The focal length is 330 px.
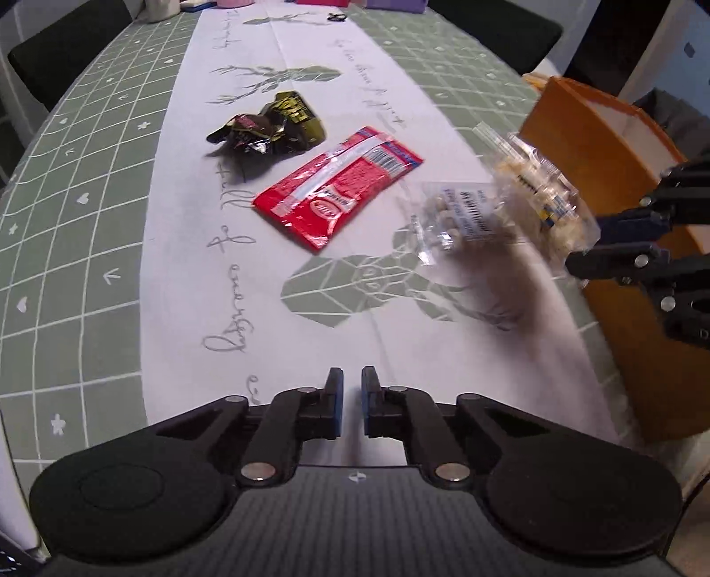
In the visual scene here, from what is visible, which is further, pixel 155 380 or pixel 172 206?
pixel 172 206

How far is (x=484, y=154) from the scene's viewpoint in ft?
0.964

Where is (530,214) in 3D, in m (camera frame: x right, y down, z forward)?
(0.093, -0.044, 0.156)

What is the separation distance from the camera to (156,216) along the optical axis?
0.207m

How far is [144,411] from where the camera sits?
149 millimetres

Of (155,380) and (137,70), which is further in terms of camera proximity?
(137,70)

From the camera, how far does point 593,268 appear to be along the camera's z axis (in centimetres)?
13.4

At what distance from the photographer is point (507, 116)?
35.0cm

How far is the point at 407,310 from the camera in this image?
0.200m

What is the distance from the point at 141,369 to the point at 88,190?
7.29 inches

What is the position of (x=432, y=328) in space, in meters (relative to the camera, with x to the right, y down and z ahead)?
(0.046, 0.020, 0.197)

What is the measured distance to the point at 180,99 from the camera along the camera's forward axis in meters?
0.281

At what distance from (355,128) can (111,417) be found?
0.978ft

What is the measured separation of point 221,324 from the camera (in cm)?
18.0

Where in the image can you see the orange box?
(642,355)

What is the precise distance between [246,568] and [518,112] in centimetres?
50.0

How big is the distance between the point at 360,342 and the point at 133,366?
13.6 cm

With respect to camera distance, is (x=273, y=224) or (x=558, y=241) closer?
(x=558, y=241)
